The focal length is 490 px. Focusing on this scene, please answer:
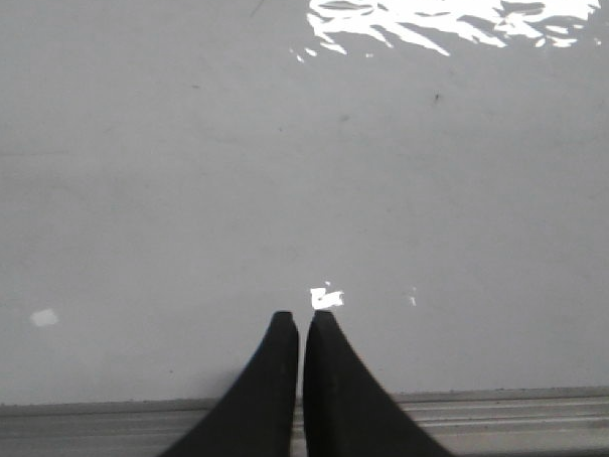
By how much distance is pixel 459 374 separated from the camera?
0.480 ft

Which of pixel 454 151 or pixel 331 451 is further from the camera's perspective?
pixel 454 151

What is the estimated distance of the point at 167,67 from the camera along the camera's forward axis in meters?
0.152

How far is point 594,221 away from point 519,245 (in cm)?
2.5

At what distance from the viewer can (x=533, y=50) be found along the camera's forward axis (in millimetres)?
158

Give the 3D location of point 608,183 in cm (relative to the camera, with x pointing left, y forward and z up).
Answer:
(-9.4, 15.5, 1.4)

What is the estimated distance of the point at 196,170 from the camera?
5.90 inches

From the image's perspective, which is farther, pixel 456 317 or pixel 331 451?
pixel 456 317

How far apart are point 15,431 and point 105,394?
2.6cm

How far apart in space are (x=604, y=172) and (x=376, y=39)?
82 millimetres

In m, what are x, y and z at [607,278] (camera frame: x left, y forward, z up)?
(-0.091, 0.152, -0.015)

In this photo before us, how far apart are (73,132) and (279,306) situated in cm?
8.1

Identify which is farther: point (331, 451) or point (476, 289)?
point (476, 289)

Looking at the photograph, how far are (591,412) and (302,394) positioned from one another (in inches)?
3.59

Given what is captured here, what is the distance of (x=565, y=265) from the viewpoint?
15.2 cm

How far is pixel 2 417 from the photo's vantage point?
0.141 m

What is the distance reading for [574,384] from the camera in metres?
0.148

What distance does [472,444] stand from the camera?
0.145m

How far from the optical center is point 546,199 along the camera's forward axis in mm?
153

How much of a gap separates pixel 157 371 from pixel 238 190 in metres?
0.056

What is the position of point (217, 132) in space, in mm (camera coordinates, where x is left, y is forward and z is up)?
(27, 151, 30)
